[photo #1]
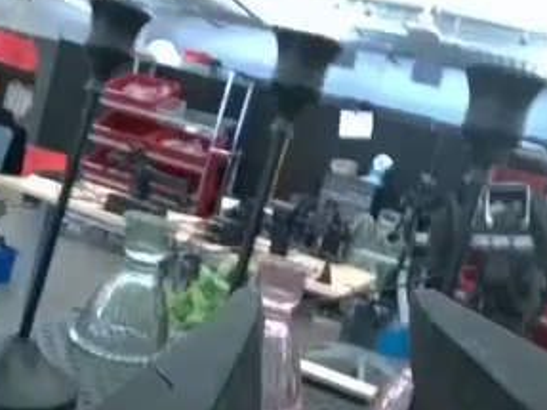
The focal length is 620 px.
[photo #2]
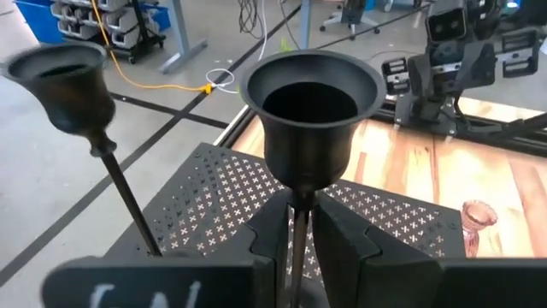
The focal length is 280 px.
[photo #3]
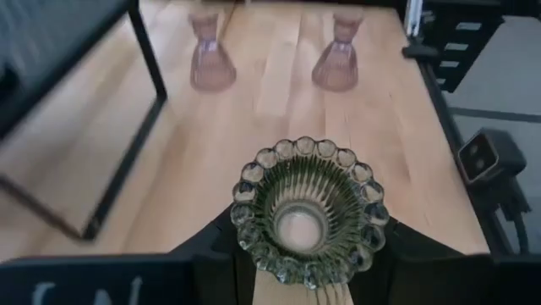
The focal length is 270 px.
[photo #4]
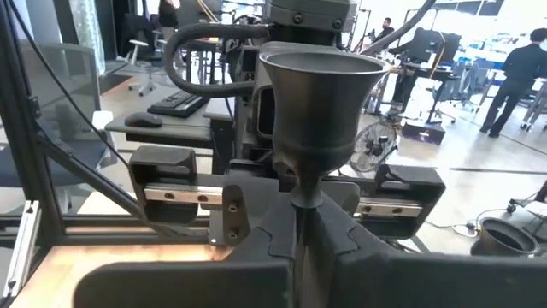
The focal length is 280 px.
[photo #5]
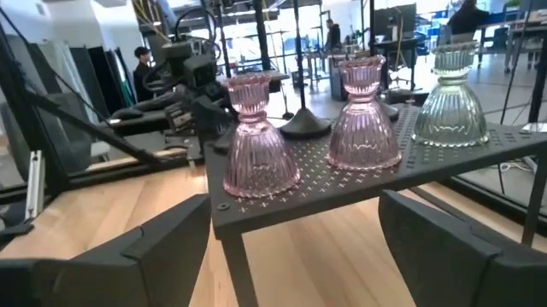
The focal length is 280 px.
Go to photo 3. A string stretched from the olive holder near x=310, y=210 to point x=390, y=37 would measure 0.51 m.
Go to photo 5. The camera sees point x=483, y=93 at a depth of 4.07 m.
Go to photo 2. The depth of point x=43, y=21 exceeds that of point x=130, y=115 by 0.61 m.
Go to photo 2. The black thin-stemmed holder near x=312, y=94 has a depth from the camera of 0.09 m.
